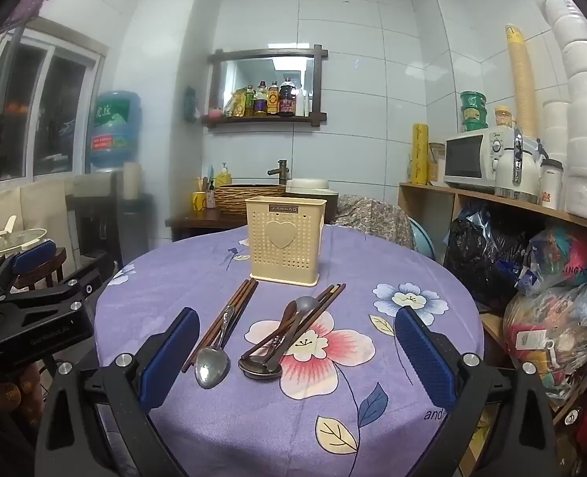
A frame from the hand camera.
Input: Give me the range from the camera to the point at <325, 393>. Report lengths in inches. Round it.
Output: About 8 in from the camera.
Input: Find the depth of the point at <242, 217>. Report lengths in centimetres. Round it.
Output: 110 cm.
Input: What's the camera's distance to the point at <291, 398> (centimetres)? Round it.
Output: Estimated at 20 cm.
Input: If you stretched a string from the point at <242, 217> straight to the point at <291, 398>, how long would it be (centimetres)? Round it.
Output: Straight line: 96 cm.
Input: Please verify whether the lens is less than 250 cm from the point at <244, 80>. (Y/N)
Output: Y
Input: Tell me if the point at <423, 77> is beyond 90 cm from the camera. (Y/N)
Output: Y
